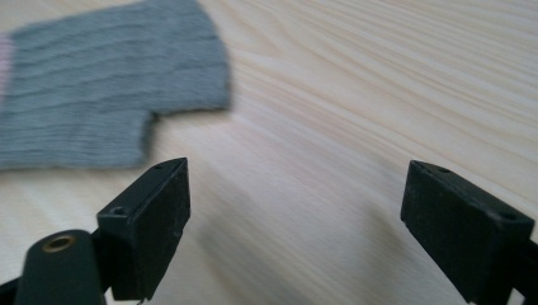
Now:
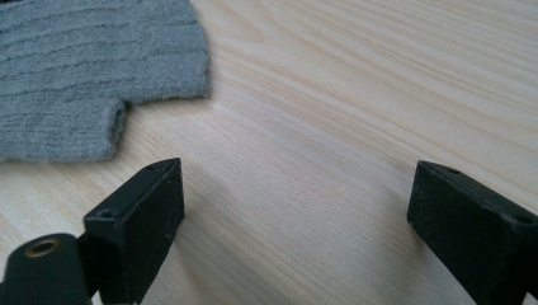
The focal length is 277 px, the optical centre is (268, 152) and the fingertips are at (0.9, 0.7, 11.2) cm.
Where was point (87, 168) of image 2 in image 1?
[120, 175]
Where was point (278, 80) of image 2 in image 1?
[293, 93]
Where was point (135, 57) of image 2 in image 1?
[161, 72]
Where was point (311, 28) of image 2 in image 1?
[324, 43]
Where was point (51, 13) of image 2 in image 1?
[83, 30]
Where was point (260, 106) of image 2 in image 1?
[277, 117]
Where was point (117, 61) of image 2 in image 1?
[145, 75]
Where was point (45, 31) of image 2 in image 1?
[78, 46]
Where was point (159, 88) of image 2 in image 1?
[184, 100]
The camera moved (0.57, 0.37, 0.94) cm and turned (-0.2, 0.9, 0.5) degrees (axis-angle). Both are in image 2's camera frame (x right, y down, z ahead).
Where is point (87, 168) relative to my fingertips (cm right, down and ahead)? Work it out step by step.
In image 1: (120, 175)
Lens distortion: small
Corrected for the turn = (120, 175) rotated by (0.2, -0.9, -0.5) degrees = (115, 176)
Shift in x = 115 - 87 = 28 px
Pixels from centre = 115 - 268 = -153 px
Depth = (focal length * move right - pixels from centre * move ahead) / shift = (277 * 0.57 - (-153) * 0.94) / 28 = (157.89 - (-143.82)) / 28 = 301.71 / 28 = 10.8 cm
Right of the camera = (x - centre x) * depth / focal length = (87 - 268) * 10.8 / 277 = -7.1 cm
Down from the camera = (y - centre y) * depth / focal length = (168 - 152) * 10.8 / 277 = 0.6 cm
Offset = (right, down, depth) - fingertips = (-7.1, 0.6, 10.8) - (0.9, 0.7, 11.2) = (-8.0, -0.1, -0.4) cm
If I closed now, would that point be between the fingertips? no
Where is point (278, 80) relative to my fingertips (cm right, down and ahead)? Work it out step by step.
In image 1: (293, 93)
Lens distortion: small
Corrected for the turn = (293, 93) rotated by (0.2, -0.9, -0.5) degrees = (288, 92)
Shift in y = 92 - 80 = 12 px
Pixels from centre = 92 - 152 = -60 px
Depth = (focal length * move down - pixels from centre * move ahead) / shift = (277 * 0.37 - (-60) * 0.94) / 12 = (102.49 - (-56.4)) / 12 = 158.89 / 12 = 13.2 cm
Right of the camera = (x - centre x) * depth / focal length = (278 - 268) * 13.2 / 277 = 0.5 cm
Down from the camera = (y - centre y) * depth / focal length = (80 - 152) * 13.2 / 277 = -3.4 cm
Offset = (right, down, depth) - fingertips = (0.5, -3.4, 13.2) - (0.9, 0.7, 11.2) = (-0.4, -4.1, 2.0) cm
If I closed now, would that point be between the fingertips? no
